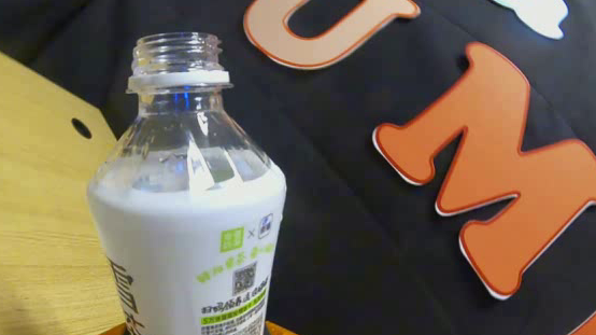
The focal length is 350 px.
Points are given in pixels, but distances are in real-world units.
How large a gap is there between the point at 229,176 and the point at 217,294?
0.120 ft

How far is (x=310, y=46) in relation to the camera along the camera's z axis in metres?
0.594

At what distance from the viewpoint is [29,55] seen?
65.6 cm

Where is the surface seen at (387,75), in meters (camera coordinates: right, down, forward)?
(0.158, -0.170, 0.547)

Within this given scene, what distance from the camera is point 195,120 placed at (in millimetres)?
91

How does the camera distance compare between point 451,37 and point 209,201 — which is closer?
point 209,201

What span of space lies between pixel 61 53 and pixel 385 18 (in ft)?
2.515

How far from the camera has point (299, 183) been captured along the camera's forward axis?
53.8cm

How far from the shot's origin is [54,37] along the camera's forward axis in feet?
2.239

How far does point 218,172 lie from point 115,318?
1.008 feet

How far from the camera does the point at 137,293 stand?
82mm

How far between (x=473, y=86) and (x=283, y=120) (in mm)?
339

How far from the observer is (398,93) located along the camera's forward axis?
1.755 ft

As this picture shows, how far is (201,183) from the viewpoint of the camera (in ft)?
0.262

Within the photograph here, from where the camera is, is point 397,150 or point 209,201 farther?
point 397,150

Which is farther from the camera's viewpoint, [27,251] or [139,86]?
[27,251]

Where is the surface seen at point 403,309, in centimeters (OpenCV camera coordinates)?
(17.1, 22.7, 45.2)

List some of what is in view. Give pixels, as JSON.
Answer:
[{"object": "capless water bottle", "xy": [193, 247]}]
